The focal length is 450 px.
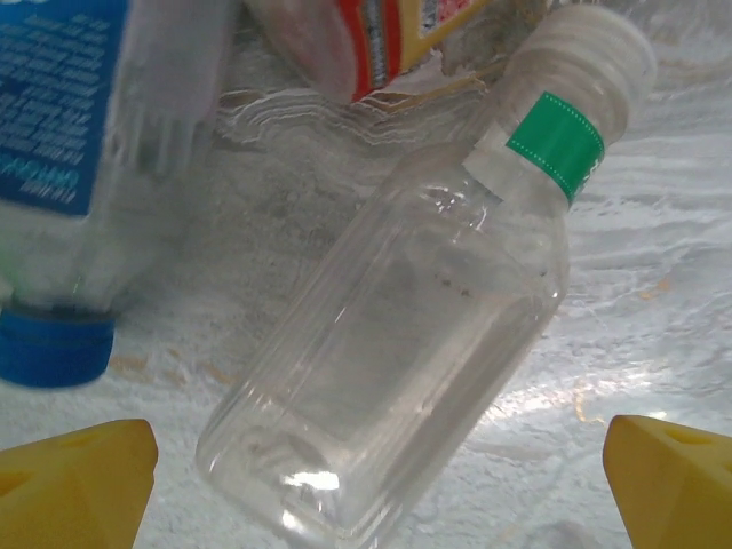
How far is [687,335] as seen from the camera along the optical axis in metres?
0.166

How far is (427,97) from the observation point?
0.158 m

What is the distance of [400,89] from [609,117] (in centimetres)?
6.9

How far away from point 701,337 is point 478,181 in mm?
117

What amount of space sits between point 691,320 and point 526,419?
7.1cm

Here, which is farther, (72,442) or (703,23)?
(703,23)

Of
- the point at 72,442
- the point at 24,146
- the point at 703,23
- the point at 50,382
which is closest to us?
the point at 72,442

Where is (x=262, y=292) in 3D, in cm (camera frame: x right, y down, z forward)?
(-4.0, 0.6, 16.6)

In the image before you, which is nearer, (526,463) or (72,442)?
(72,442)

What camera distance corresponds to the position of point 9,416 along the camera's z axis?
17.2cm

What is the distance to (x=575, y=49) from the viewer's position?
12.2cm

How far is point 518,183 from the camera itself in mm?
119

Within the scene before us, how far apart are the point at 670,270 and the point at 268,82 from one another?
161 millimetres

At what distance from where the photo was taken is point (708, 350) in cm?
16.7

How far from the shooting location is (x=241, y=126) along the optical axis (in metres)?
0.160

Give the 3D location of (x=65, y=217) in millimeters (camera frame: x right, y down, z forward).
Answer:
(-75, -14, 109)

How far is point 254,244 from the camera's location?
164 millimetres
